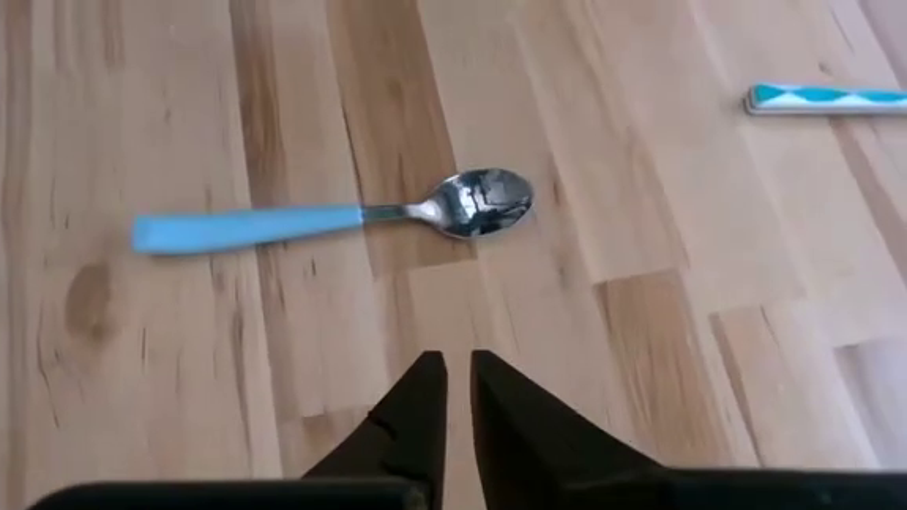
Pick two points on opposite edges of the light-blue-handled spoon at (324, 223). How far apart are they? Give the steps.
Physical size ≈ 15.8 cm
Endpoints: (135, 250), (532, 195)
Size in pixels = √((532 − 135)² + (250 − 195)²) = 401 px
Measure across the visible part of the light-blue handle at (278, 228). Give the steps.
Physical size ≈ 8.8 cm
Endpoints: (132, 236), (362, 224)
Size in pixels = √((362 − 132)² + (236 − 224)²) = 230 px
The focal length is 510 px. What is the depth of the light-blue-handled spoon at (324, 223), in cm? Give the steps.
Distance = focal length × physical size / size in pixels = 510 × 15.8 / 401 = 20.1 cm
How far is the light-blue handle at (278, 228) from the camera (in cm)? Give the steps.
Distance = focal length × physical size / size in pixels = 510 × 8.8 / 230 = 19.5 cm
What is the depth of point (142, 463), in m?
0.180
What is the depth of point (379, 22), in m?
0.238
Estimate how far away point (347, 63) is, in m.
0.231
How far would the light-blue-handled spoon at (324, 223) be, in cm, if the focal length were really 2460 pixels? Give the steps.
Distance = focal length × physical size / size in pixels = 2460 × 15.8 / 401 = 96.9 cm
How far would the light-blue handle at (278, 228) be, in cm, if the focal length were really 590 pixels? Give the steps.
Distance = focal length × physical size / size in pixels = 590 × 8.8 / 230 = 22.6 cm
